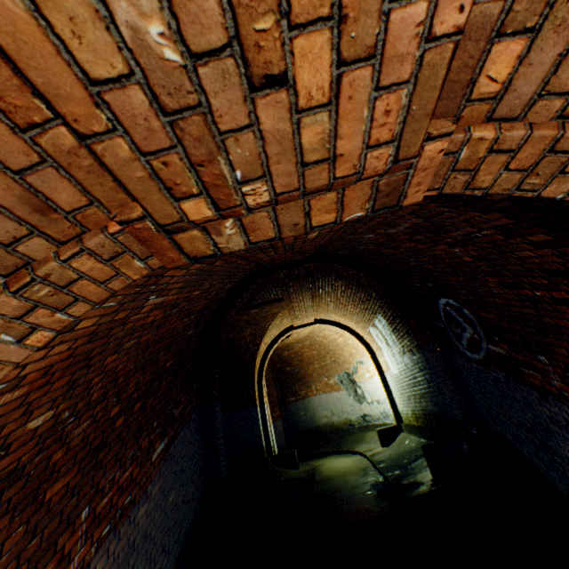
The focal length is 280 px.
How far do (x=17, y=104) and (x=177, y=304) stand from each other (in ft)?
8.66

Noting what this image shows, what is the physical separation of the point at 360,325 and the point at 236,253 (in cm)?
840

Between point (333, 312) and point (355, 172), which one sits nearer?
point (355, 172)

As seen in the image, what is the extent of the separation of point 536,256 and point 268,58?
243cm

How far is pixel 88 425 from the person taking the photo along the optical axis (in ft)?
7.97

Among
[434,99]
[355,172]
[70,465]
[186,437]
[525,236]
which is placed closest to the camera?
[434,99]

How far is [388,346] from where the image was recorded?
830 centimetres

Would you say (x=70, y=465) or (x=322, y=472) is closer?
(x=70, y=465)

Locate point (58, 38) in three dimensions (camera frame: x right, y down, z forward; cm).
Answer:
(-36, -39, 45)

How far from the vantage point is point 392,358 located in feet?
27.6

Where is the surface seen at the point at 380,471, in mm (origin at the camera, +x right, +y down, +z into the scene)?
(2226, 4319, 6566)

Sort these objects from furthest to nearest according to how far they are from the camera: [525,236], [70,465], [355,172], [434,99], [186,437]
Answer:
1. [186,437]
2. [70,465]
3. [525,236]
4. [355,172]
5. [434,99]

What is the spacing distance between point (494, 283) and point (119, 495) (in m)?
4.33

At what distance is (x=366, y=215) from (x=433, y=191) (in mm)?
261

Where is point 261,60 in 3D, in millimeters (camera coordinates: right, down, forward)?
(-43, -423, 536)

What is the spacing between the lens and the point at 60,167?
723mm

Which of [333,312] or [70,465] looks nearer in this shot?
[70,465]

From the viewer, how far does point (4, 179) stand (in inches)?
27.1

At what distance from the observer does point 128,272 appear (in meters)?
1.08

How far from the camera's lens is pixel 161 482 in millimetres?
3572

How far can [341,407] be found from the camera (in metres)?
13.1

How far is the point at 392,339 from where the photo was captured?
7762mm

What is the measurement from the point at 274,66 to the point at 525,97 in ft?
2.45
